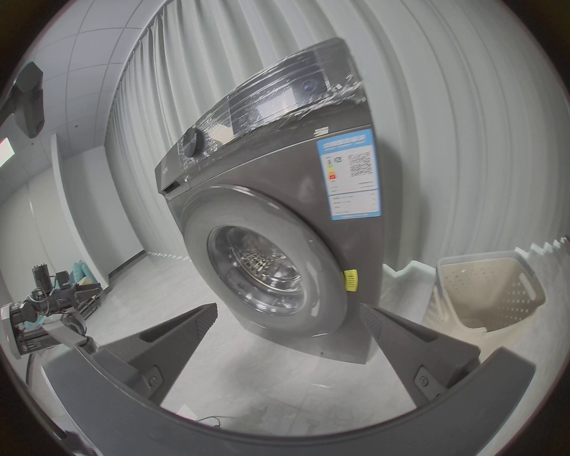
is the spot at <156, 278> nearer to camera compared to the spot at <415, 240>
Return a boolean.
false

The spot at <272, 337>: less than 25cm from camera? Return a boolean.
false

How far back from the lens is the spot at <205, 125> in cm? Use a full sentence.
The spot at <205, 125> lies at roughly 23.2cm from the camera.

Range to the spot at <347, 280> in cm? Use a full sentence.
The estimated depth of the spot at <347, 280> from the camera is 25.8cm.

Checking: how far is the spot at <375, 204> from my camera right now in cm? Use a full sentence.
The distance between the lens and the spot at <375, 204> is 18.0cm.

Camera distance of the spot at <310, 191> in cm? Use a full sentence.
The camera is separated from the spot at <310, 191> by 21.2cm.

